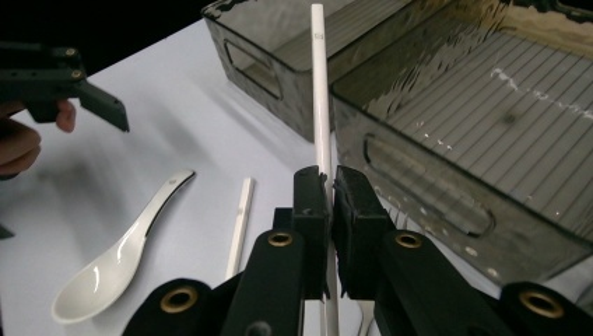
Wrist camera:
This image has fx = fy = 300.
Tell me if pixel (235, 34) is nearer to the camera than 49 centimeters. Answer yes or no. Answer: Yes.
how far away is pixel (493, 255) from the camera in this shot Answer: About 16.4 centimeters.
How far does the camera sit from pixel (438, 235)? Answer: About 19.4 centimeters.
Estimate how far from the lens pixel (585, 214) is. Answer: About 19.3 centimeters.
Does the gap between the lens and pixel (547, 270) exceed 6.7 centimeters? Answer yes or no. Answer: Yes.
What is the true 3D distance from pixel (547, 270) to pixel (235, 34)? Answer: About 25.7 centimeters.
